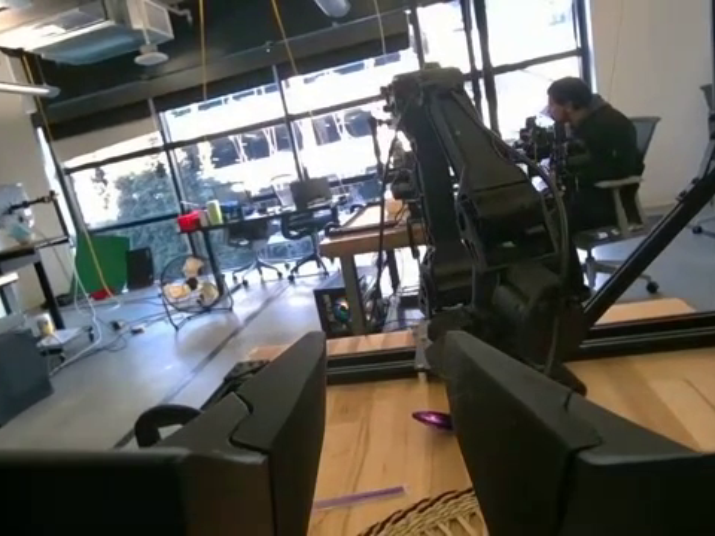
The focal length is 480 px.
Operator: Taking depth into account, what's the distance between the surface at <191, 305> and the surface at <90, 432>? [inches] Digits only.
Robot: 83.0
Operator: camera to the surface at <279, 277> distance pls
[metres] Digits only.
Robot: 4.969
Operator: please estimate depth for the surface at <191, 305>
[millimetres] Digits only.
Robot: 4766
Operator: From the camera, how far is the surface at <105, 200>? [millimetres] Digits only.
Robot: 5094
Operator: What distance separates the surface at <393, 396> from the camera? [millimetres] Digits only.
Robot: 689
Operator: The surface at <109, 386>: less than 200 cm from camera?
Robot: Nope
